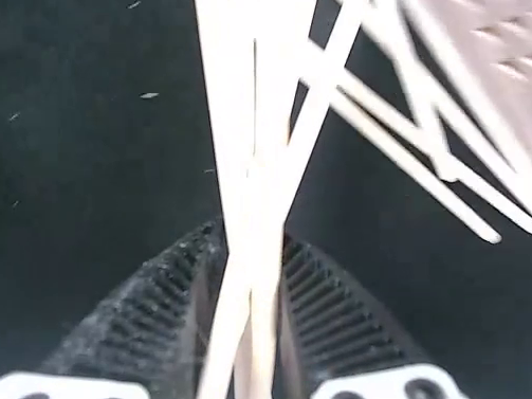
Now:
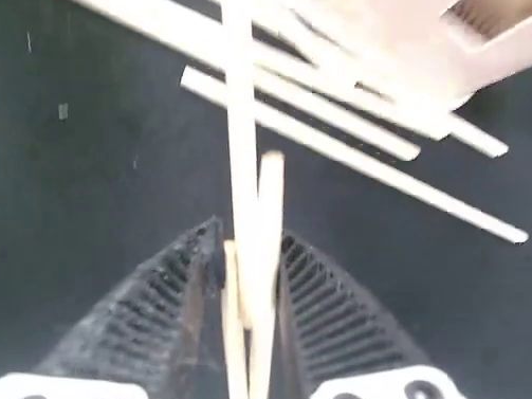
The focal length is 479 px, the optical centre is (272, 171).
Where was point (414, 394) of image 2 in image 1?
on the gripper
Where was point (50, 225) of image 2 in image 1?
[100, 219]
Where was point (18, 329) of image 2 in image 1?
[42, 314]
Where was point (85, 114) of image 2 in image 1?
[166, 111]
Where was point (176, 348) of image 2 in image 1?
on the gripper
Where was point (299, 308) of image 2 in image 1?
on the gripper
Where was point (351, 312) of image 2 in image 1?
on the gripper
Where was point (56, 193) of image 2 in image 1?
[115, 187]
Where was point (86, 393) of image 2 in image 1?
on the gripper
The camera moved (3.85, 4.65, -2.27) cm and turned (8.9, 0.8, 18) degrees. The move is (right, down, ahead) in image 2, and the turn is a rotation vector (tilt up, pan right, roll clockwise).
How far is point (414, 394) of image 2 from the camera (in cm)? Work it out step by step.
In image 1: it moves with the camera, so can't triangulate
Estimated depth ≈ 7.8 cm
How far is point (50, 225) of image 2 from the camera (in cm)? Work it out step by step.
In image 1: (100, 219)
Lens distortion: small
Without the rotation = (100, 219) rotated by (-8.9, -0.8, -18) degrees = (122, 350)
Disparity in y = 350 - 225 = 125 px
Pixels from centre = 350 - 171 = 179 px
Depth = (focal length × move down - pixels from centre × move ahead) / disparity = (479 × 4.65 - 179 × (-2.27)) / 125 = (2227.35 - (-406.33)) / 125 = 2633.68 / 125 = 21.1 cm
